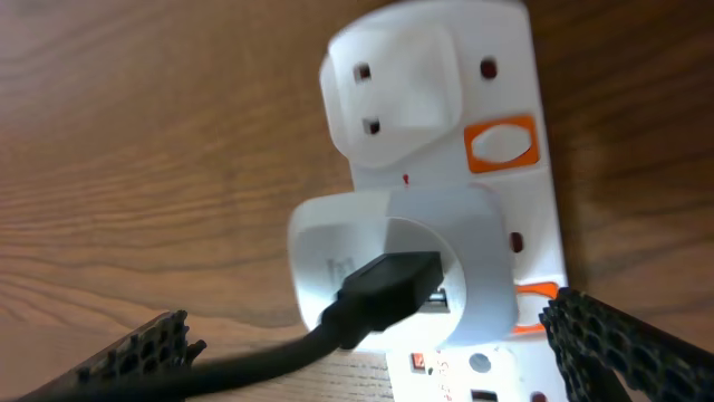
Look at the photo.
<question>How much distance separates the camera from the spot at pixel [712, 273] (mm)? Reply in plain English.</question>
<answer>The camera is separated from the spot at pixel [712, 273] by 114 mm.</answer>
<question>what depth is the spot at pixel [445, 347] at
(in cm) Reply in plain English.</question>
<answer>The estimated depth of the spot at pixel [445, 347] from the camera is 10 cm.</answer>
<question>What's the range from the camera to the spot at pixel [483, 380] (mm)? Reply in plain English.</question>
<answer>The distance between the lens and the spot at pixel [483, 380] is 125 mm.</answer>
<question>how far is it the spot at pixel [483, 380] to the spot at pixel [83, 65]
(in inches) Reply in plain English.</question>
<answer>The Euclidean distance from the spot at pixel [483, 380] to the spot at pixel [83, 65] measures 11 in.</answer>
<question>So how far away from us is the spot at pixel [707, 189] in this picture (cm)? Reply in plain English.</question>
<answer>The estimated depth of the spot at pixel [707, 189] from the camera is 11 cm.</answer>
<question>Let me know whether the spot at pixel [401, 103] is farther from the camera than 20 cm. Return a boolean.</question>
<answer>false</answer>
